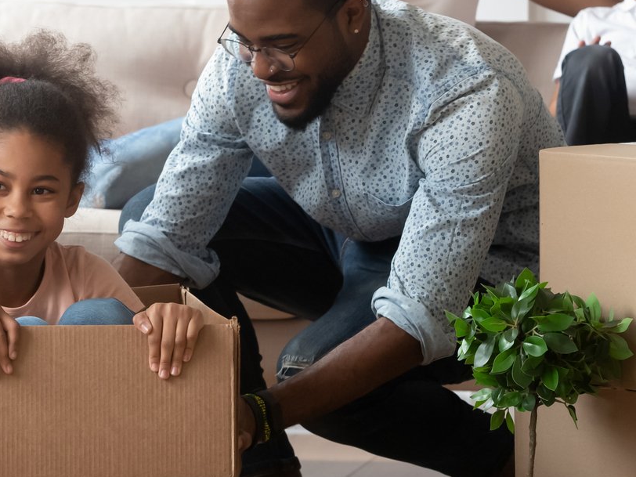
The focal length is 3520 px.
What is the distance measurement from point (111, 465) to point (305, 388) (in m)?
0.48

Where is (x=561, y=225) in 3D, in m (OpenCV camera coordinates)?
(0.27, -0.01, 3.95)

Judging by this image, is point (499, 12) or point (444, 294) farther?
point (499, 12)

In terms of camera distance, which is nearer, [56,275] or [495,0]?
[56,275]

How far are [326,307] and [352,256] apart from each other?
10.0 inches

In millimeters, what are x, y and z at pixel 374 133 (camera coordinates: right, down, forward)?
(67, -125, 4206)

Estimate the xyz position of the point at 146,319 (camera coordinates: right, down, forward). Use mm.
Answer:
(-169, 79, 3461)

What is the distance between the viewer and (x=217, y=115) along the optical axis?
4338 millimetres

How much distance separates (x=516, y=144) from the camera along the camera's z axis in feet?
13.4

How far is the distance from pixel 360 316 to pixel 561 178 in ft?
1.62

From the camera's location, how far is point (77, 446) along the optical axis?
11.5ft

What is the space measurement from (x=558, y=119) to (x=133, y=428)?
79.5 inches

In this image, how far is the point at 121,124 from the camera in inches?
239

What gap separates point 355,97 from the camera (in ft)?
13.7

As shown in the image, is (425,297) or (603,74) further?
(603,74)

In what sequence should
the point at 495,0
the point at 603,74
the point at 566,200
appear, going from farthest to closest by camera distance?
the point at 495,0
the point at 603,74
the point at 566,200

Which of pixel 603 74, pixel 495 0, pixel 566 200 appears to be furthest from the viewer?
pixel 495 0

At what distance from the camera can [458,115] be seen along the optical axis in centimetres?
405

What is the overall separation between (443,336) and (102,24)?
2355 millimetres

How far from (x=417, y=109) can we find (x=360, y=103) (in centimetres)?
11

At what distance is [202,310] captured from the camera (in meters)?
3.61

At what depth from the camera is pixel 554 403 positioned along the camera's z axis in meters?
3.97

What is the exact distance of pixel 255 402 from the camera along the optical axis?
3824 millimetres
